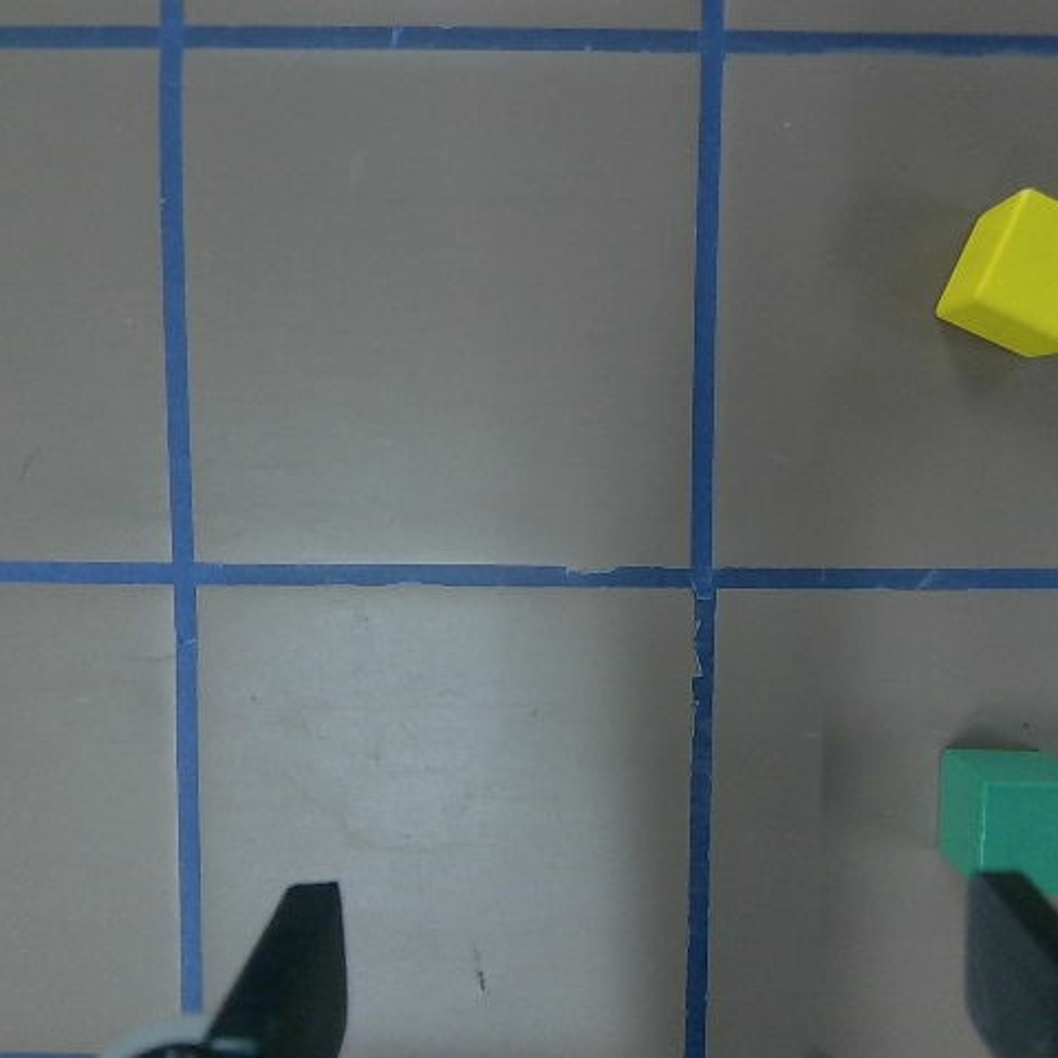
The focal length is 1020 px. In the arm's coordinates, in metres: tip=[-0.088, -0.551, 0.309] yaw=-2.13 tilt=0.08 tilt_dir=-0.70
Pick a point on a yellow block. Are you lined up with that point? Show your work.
Yellow block: at (1039, 263)
Going straight down, the gripper lands at: (593, 632)
Offset right in the image ≈ 0.183 m
Offset up in the image ≈ 0.155 m
Image right, in the arm's axes = (cos(yaw), sin(yaw)) = (cos(-2.13), sin(-2.13)) = (-0.531, -0.848)
Image up, in the arm's axes = (-sin(yaw), cos(yaw)) = (0.848, -0.531)
Move = offset right × image right + offset up × image up = 0.183 × (-0.531, -0.848) + 0.155 × (0.848, -0.531) = (0.034, -0.237) m
New position = tip + move = (-0.088, -0.551) + (0.034, -0.237) = (-0.054, -0.788) m
Distance to move = √(0.034² + (-0.237)²) = 0.239 m
Lined up (within 0.02 m)? 0.239 ≥ 0.02, so no
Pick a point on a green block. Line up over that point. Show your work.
Green block: at (1015, 810)
Going straight down, the gripper lands at: (593, 632)
Offset right in the image ≈ 0.176 m
Offset up in the image ≈ -0.074 m
Image right, in the arm's axes = (cos(yaw), sin(yaw)) = (cos(-2.13), sin(-2.13)) = (-0.531, -0.848)
Image up, in the arm's axes = (-sin(yaw), cos(yaw)) = (0.848, -0.531)
Move = offset right × image right + offset up × image up = 0.176 × (-0.531, -0.848) + (-0.074) × (0.848, -0.531) = (-0.156, -0.110) m
New position = tip + move = (-0.088, -0.551) + (-0.156, -0.110) = (-0.244, -0.661) m
Distance to move = √((-0.156)² + (-0.110)²) = 0.191 m
Already lined up (within 0.02 m)? 0.191 ≥ 0.02, so no
